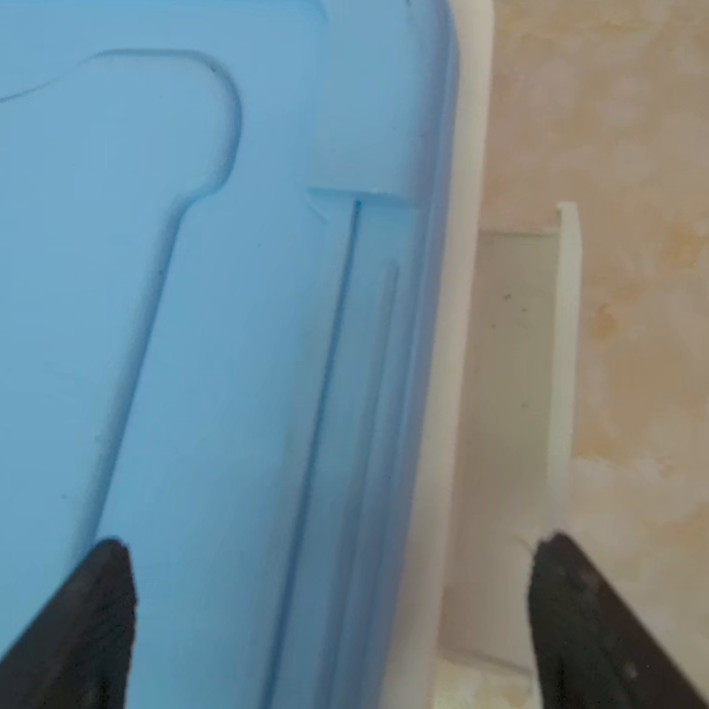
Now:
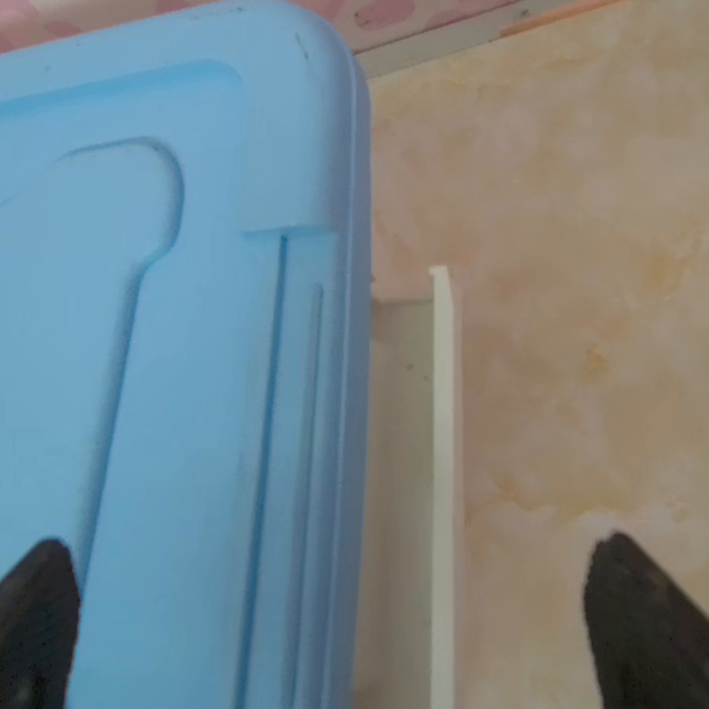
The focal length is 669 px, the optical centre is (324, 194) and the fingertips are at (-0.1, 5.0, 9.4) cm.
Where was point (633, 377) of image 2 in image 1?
[640, 340]
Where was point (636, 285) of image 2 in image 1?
[654, 255]
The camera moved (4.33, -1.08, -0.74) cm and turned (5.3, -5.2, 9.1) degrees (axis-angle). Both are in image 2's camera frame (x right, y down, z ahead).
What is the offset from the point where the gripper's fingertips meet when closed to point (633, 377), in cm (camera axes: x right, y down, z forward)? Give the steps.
Match in image 1: (640, 340)
Lens distortion: small
With the camera's turn undone = (640, 340) rotated by (-5.3, 5.2, -9.1) degrees = (752, 354)
Disparity in x = 752 − 633 = 119 px
Pixels from centre = 752 − 324 = 428 px
Depth = (focal length × move right − pixels from centre × move ahead) ÷ disparity = (669 × 4.33 − 428 × (-0.74)) ÷ 119 = (2896.77 − (-316.72)) ÷ 119 = 3213.49 ÷ 119 = 27.0 cm
Right of the camera ≈ 12.5 cm
Down from the camera ≈ 6.9 cm
Offset = (right, down, depth) − fingertips = (12.5, 6.9, 27.0) − (-0.1, 5.0, 9.4) = (12.6, 1.9, 17.6) cm
Between the fingers? no
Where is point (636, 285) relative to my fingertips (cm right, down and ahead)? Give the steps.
Match in image 1: (654, 255)
Lens distortion: small
With the camera's turn undone = (654, 255) rotated by (-5.3, 5.2, -9.1) degrees = (748, 261)
Disparity in x = 748 − 636 = 112 px
Pixels from centre = 748 − 324 = 424 px
Depth = (focal length × move right − pixels from centre × move ahead) ÷ disparity = (669 × 4.33 − 424 × (-0.74)) ÷ 112 = (2896.77 − (-313.76)) ÷ 112 = 3210.53 ÷ 112 = 28.7 cm
Right of the camera ≈ 13.4 cm
Down from the camera ≈ 3.6 cm
Offset = (right, down, depth) − fingertips = (13.4, 3.6, 28.7) − (-0.1, 5.0, 9.4) = (13.5, -1.4, 19.3) cm
Between the fingers? no
